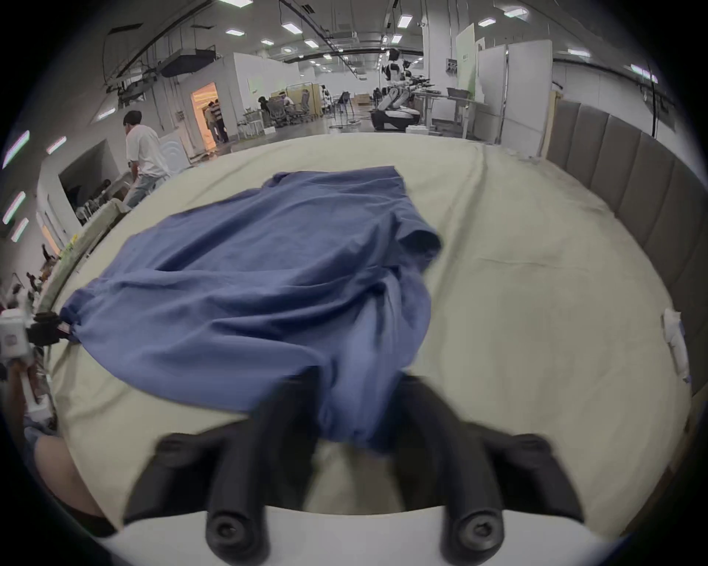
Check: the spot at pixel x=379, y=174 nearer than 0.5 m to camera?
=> yep
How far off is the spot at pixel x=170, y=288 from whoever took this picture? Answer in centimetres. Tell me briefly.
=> Along the camera's viewing axis, the spot at pixel x=170, y=288 is 17.2 cm out.
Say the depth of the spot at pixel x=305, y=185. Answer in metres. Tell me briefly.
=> The distance between the lens and the spot at pixel x=305, y=185 is 0.274 m.
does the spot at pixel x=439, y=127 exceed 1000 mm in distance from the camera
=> yep
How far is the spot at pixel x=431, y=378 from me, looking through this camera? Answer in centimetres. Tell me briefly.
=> The spot at pixel x=431, y=378 appears at a camera distance of 11.7 cm.
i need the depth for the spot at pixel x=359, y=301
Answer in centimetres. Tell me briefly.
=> The spot at pixel x=359, y=301 is at a depth of 12.8 cm.
